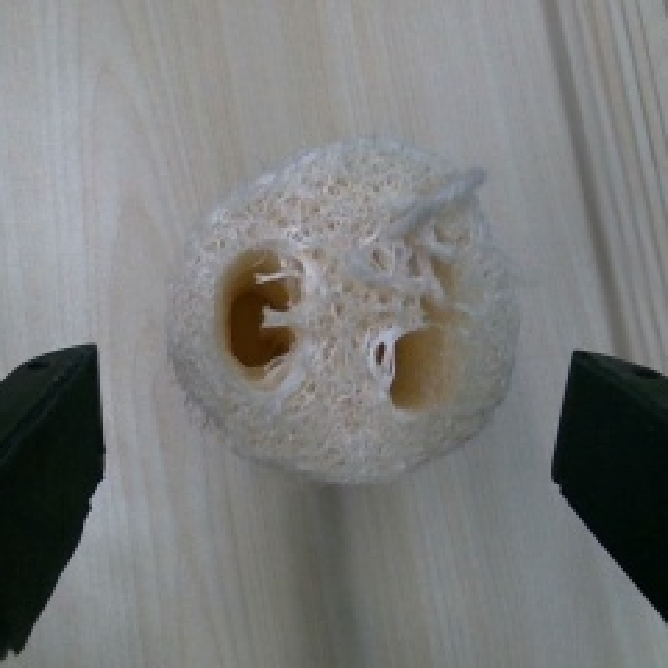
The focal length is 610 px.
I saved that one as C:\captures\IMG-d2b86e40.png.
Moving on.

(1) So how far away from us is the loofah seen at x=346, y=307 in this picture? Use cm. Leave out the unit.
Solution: 10.7
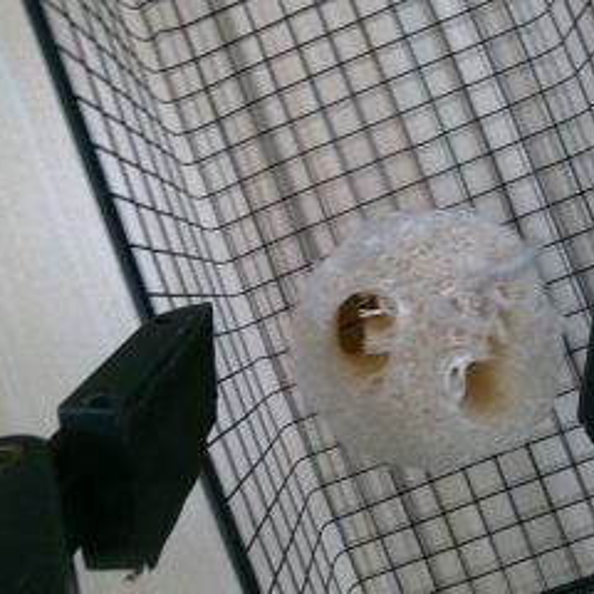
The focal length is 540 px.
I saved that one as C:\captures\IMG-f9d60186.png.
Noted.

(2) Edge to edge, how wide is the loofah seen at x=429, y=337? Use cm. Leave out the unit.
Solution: 5.9
